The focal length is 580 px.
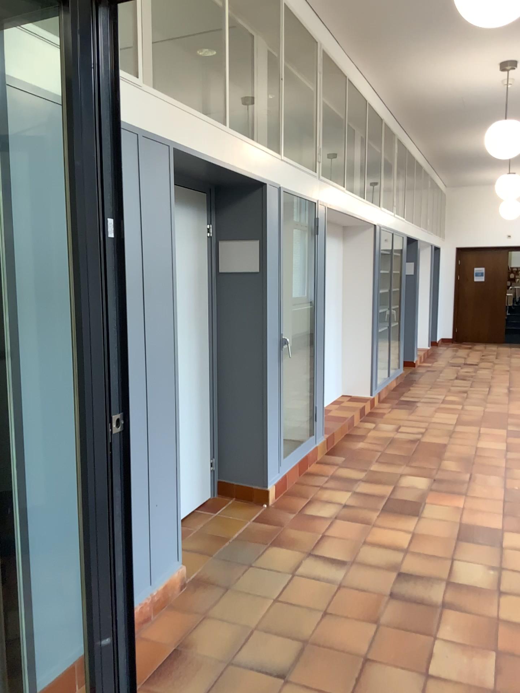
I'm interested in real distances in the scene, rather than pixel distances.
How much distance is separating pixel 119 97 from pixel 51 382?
3.88ft

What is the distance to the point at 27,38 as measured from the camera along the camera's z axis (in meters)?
1.89

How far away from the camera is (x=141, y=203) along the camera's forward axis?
2482 millimetres

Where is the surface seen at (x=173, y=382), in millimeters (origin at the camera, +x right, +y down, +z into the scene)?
(-400, 200, 2689)

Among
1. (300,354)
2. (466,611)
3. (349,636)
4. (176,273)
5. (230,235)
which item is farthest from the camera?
(300,354)

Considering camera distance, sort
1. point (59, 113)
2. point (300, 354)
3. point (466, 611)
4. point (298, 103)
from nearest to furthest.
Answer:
point (59, 113), point (466, 611), point (298, 103), point (300, 354)

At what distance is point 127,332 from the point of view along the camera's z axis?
245 centimetres

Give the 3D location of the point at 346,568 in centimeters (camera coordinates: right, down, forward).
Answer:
(47, 122, 306)

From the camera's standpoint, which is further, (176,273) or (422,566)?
(176,273)

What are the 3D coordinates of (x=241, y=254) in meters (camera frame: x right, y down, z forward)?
(-0.12, -0.57, 3.87)

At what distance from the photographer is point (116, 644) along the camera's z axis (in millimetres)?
1662

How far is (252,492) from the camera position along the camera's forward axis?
402 centimetres

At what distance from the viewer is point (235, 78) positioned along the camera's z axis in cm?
332

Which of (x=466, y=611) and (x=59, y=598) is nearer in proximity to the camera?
(x=59, y=598)

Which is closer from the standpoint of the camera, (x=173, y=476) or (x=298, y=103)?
(x=173, y=476)

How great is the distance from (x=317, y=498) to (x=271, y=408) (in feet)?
2.39

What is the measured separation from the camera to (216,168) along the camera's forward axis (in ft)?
11.3

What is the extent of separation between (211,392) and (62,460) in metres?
1.93

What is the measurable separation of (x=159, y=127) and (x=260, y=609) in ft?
7.37

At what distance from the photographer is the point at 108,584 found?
5.11ft

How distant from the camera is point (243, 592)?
9.27 ft

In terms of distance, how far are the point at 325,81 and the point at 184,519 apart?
361cm

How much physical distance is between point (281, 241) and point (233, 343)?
3.05 ft
